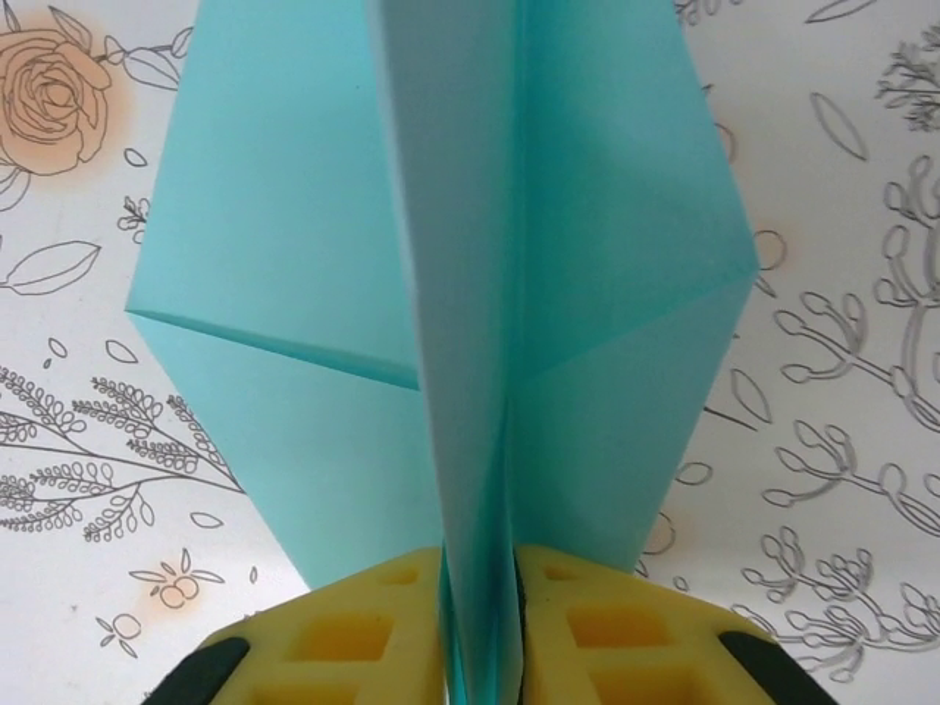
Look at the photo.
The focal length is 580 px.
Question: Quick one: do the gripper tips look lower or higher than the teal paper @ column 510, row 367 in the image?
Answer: lower

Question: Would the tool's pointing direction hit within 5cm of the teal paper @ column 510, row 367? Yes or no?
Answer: yes

